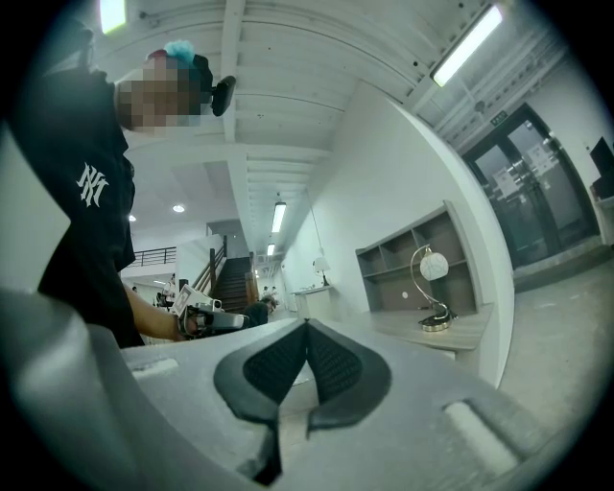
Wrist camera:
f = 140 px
- Determine whether pixel x=356, y=236 or the spot located at x=413, y=271 is closer to the camera.
- the spot located at x=413, y=271
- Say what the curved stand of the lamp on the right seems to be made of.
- Shiny, gold-toned metal
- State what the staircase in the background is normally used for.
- It is used for walking up or down between floors.
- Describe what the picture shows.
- A fisheye view past a dark gripper shows a person in a black top standing at the left, a desk with shelves and a lamp at the right, and a staircase in the background of a white-walled room.
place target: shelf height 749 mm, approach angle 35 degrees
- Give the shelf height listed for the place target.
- 749 mm
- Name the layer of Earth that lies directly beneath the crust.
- The mantle
- Depth of the pale globe shade located at x=434, y=266 from the viewer in feet?
- around 1.7 ft
